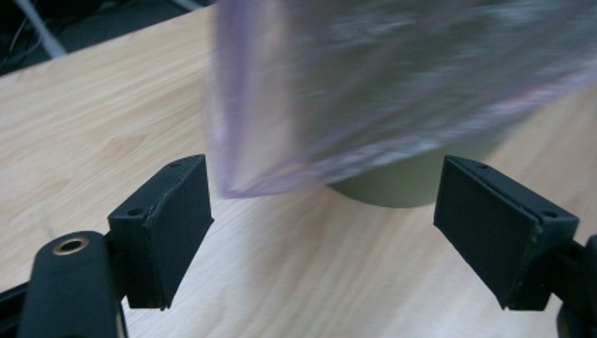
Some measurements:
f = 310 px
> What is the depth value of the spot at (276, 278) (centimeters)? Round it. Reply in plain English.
The range from the camera to the spot at (276, 278) is 20 centimeters.
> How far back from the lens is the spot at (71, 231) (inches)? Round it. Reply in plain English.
From the viewpoint of this photo, the spot at (71, 231) is 8 inches away.
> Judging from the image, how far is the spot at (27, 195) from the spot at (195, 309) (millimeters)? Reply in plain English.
The real-world distance between the spot at (27, 195) and the spot at (195, 309) is approximately 162 millimeters.
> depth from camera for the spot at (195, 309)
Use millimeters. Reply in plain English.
The camera is separated from the spot at (195, 309) by 182 millimeters.
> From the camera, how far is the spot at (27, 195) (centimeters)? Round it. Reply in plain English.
In this image, the depth of the spot at (27, 195) is roughly 23 centimeters.
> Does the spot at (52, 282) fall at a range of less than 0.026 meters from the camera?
No.
